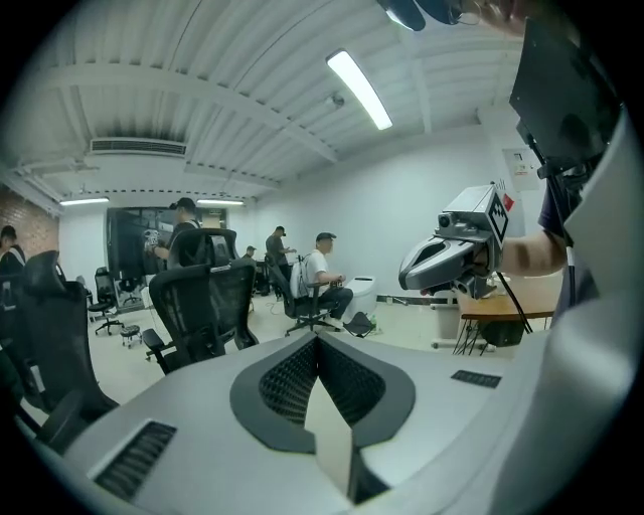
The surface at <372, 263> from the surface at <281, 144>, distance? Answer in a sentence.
A string stretched from the surface at <372, 263> to the surface at <281, 144> would measure 2.67 m.
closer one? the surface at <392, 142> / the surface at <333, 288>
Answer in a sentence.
Checking the surface at <392, 142> against the surface at <333, 288>, the one with less depth is the surface at <333, 288>.
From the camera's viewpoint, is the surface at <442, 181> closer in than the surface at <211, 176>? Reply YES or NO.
YES
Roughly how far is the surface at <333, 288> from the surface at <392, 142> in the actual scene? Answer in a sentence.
Measured point to point, the surface at <333, 288> and the surface at <392, 142> are 2.61 m apart.
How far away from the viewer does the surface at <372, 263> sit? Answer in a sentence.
The surface at <372, 263> appears at a camera distance of 2.61 m.
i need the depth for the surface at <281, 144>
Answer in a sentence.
The surface at <281, 144> is at a depth of 2.30 m.
